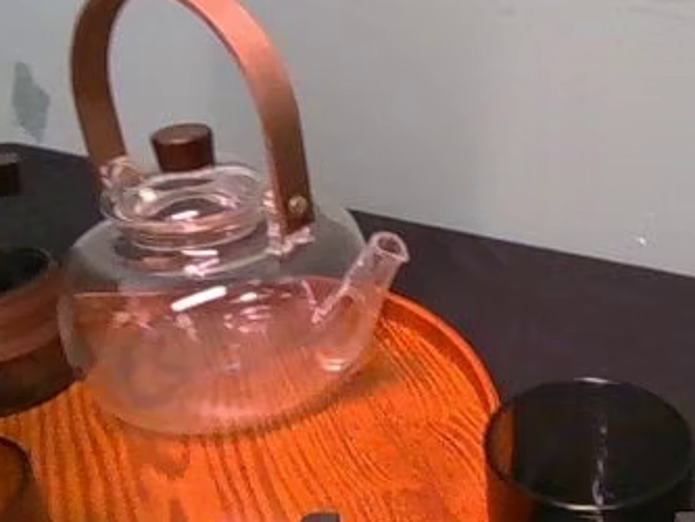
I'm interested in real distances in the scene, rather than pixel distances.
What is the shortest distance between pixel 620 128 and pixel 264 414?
253 millimetres

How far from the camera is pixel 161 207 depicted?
361mm

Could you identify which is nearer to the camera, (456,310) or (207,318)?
(207,318)

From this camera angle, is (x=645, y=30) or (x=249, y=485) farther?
(x=645, y=30)

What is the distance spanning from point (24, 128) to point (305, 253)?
62.2 centimetres

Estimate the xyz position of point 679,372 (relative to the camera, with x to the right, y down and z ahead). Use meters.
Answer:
(0.152, 0.051, 0.360)

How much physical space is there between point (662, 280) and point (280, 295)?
22.3 centimetres

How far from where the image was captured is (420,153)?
0.551m

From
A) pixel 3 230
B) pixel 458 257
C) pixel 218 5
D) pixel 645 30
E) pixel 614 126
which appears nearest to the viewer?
pixel 218 5

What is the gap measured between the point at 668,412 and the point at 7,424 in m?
0.300

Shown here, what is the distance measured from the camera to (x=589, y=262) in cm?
47.4

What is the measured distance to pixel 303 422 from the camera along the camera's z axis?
1.192 ft

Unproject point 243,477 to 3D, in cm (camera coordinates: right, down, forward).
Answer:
(-4.1, 8.7, 33.6)

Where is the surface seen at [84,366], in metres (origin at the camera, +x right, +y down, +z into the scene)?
(-0.109, 0.045, 0.364)

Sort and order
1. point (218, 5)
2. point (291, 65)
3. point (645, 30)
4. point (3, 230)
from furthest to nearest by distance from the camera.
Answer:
point (3, 230) → point (291, 65) → point (645, 30) → point (218, 5)

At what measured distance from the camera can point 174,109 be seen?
0.707 meters

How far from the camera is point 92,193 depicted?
0.719 meters

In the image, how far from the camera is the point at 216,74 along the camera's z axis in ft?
2.157

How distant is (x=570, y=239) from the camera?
498 mm

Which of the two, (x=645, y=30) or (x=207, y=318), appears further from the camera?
(x=645, y=30)

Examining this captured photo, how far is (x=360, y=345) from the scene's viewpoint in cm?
35.6

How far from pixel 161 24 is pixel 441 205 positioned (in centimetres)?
28.0

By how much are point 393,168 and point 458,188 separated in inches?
2.09
